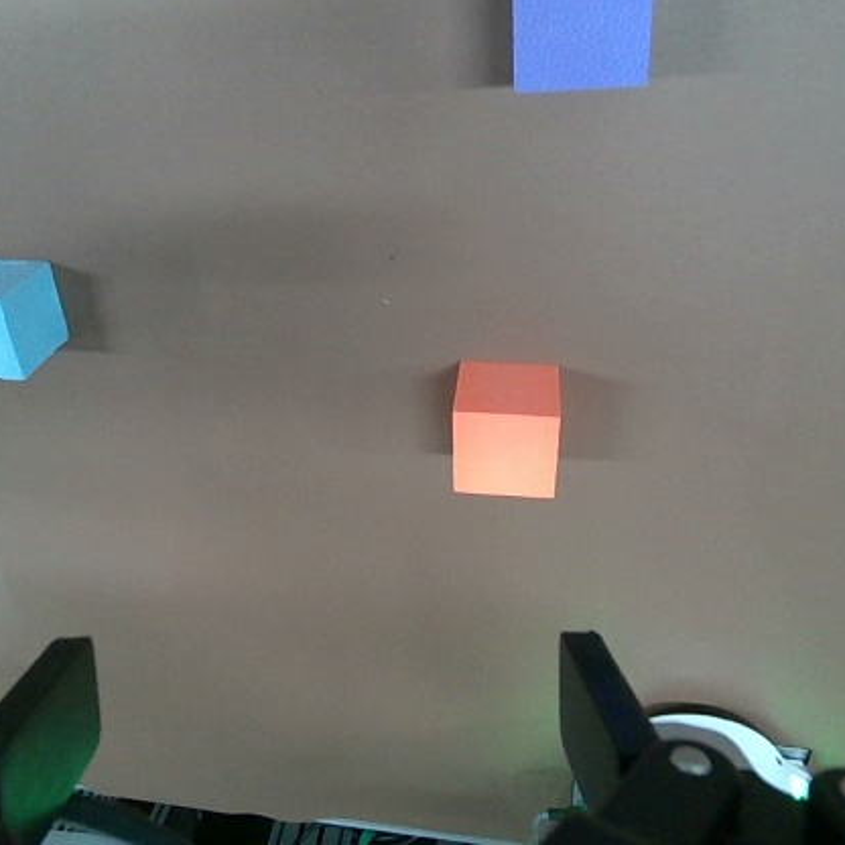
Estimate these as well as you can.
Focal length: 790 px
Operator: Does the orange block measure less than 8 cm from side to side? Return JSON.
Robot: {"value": true}
